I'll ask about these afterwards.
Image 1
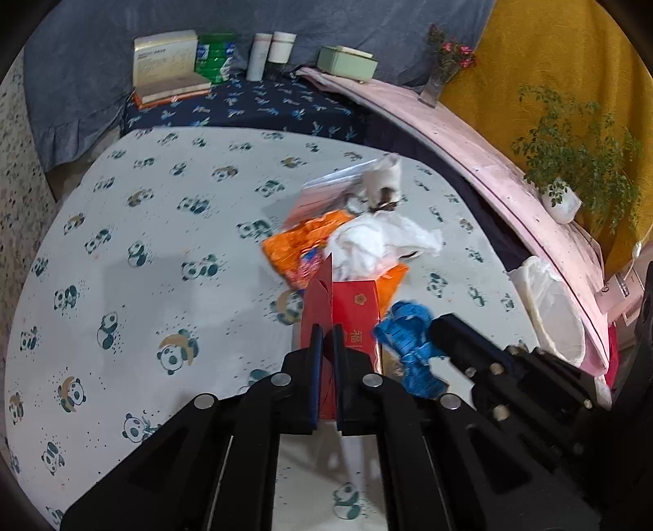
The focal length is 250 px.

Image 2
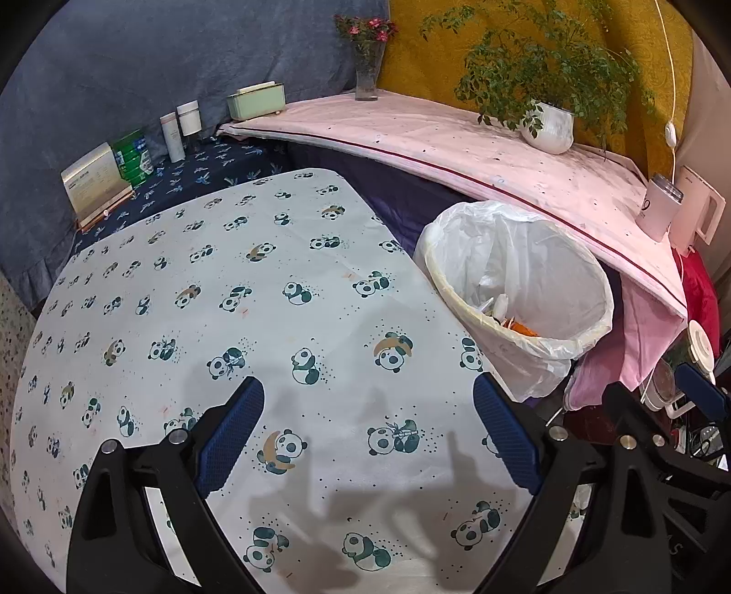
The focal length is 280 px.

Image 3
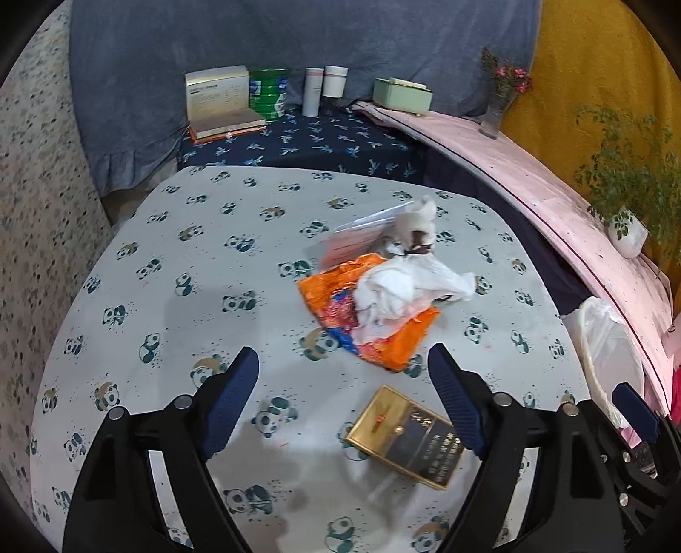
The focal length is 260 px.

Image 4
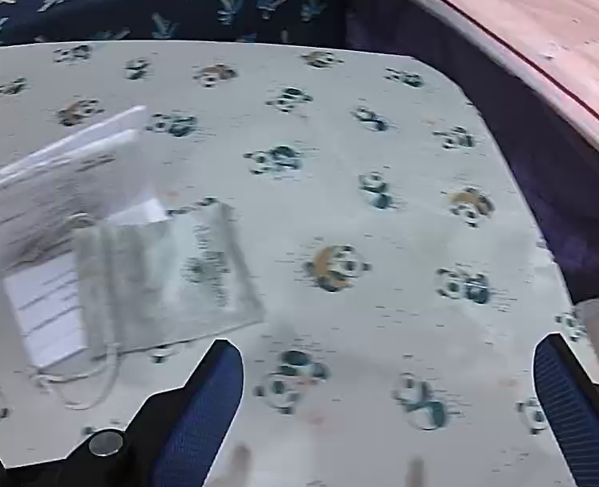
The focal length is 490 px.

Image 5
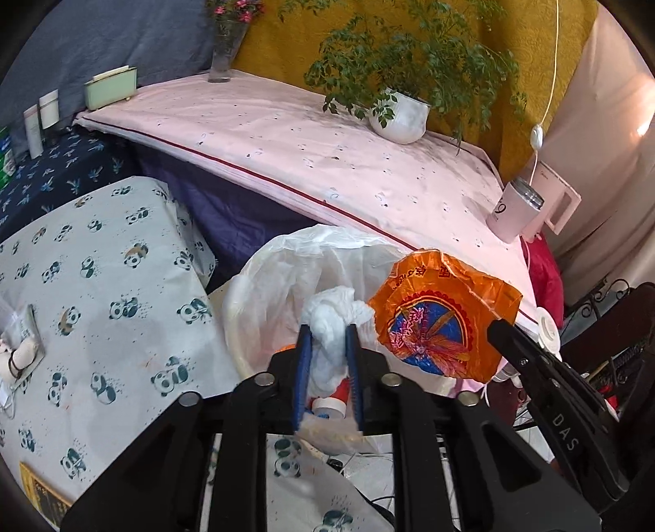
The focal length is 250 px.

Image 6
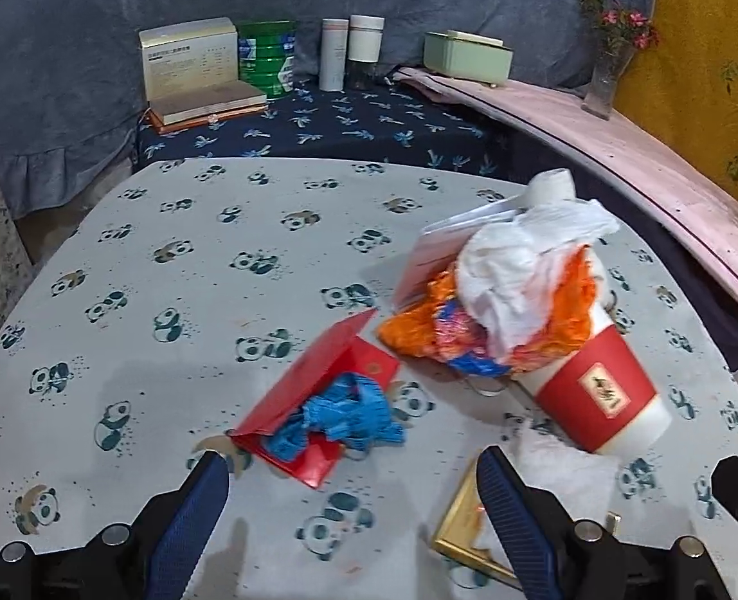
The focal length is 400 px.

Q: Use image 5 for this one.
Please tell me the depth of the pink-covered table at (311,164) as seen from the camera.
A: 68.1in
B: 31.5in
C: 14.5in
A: C
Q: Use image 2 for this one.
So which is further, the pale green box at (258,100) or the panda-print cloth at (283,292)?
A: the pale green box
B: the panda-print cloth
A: A
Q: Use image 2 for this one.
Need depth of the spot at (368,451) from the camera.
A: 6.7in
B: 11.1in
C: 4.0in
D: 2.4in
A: A
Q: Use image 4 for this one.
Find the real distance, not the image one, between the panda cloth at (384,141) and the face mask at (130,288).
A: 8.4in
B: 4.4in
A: A
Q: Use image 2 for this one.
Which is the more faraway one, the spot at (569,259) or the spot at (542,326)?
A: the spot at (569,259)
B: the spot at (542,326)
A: B
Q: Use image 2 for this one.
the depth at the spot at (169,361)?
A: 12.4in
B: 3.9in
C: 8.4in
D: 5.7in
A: C
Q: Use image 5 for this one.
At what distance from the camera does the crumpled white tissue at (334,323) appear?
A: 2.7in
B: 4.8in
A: B
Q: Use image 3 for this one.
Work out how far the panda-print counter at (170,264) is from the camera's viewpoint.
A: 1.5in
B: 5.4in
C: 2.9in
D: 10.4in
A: D
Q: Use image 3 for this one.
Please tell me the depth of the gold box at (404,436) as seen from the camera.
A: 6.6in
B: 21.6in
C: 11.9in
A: A
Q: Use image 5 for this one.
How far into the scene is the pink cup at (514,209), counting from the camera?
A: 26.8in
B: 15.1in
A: B
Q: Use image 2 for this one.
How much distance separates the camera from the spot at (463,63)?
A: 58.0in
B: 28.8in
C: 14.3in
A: B
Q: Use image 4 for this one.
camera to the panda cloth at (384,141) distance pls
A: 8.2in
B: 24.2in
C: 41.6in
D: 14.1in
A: D
